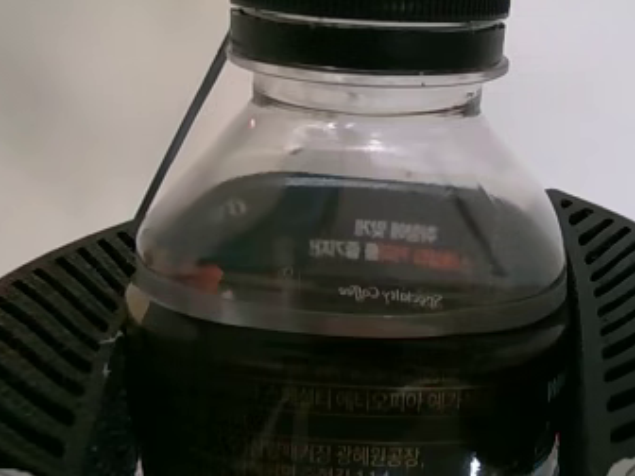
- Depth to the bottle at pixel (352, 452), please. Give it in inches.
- approximately 3.4 in
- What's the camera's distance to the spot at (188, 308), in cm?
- approximately 9.1 cm
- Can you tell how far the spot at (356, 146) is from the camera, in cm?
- approximately 9.5 cm
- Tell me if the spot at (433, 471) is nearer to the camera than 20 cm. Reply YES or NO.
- YES
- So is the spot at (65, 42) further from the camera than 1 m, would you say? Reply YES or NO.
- NO
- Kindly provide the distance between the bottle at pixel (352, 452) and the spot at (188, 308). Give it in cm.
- approximately 2.6 cm
